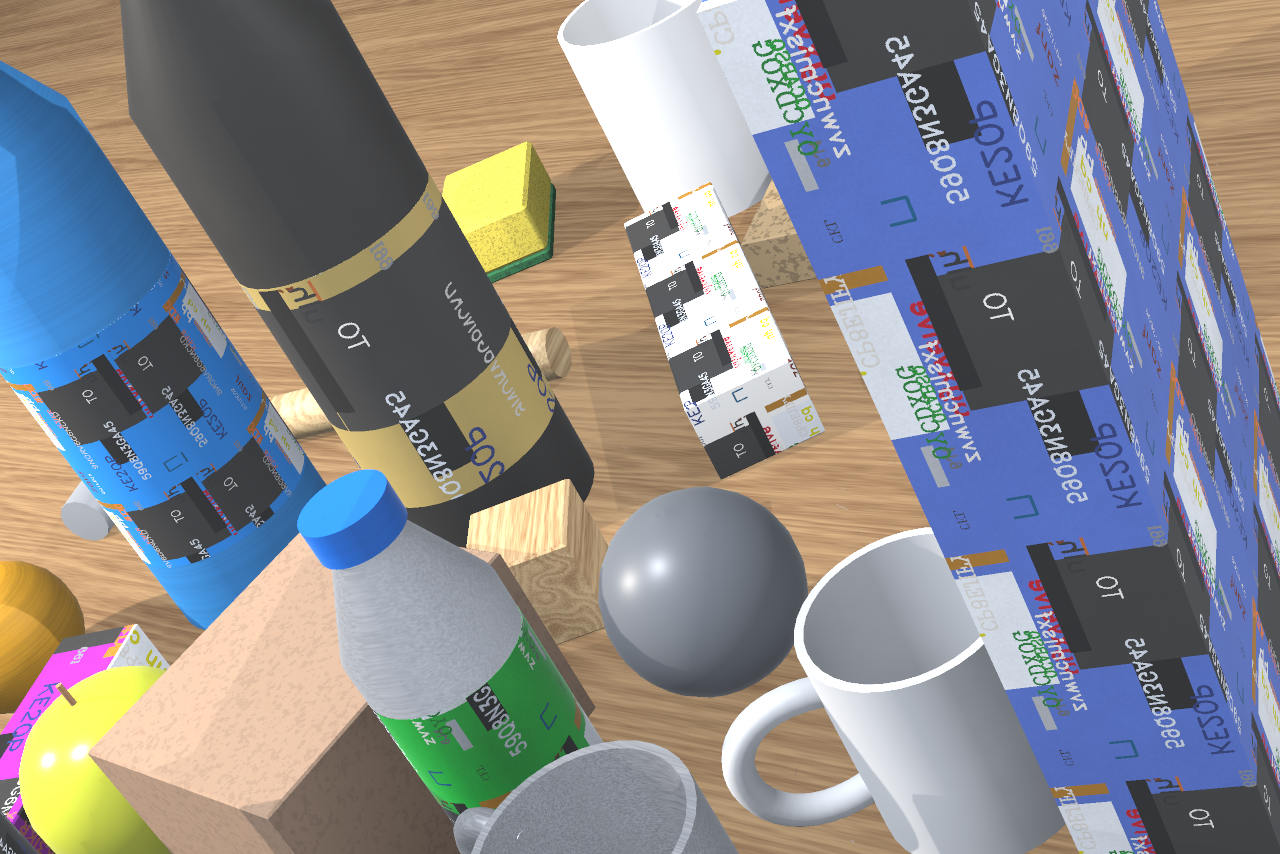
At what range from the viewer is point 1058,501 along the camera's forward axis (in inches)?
16.38

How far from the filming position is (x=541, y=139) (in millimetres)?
1141

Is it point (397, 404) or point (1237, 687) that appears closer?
point (1237, 687)

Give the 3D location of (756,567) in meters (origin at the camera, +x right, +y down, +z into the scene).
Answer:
(0.039, 0.047, 0.612)

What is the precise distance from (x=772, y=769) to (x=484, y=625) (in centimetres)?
12.2

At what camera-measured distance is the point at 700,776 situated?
624mm

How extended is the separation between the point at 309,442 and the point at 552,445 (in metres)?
0.219

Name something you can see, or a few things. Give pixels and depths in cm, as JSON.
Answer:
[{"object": "box", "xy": [720, 334], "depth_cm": 77.4}, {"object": "block", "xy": [548, 555], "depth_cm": 69.2}]

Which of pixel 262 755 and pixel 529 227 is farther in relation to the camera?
pixel 529 227

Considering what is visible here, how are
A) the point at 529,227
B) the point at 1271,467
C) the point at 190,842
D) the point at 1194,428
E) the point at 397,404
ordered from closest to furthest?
the point at 1194,428
the point at 1271,467
the point at 190,842
the point at 397,404
the point at 529,227

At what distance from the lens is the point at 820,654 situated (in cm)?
54.8

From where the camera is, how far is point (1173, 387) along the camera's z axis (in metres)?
0.455

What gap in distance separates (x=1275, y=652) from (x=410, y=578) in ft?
0.816

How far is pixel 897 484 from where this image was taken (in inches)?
27.78

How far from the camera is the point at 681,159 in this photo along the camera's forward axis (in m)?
0.929

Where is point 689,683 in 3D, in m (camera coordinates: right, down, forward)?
(0.017, 0.087, 0.621)

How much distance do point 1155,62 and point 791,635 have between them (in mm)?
226

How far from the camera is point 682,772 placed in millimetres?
514
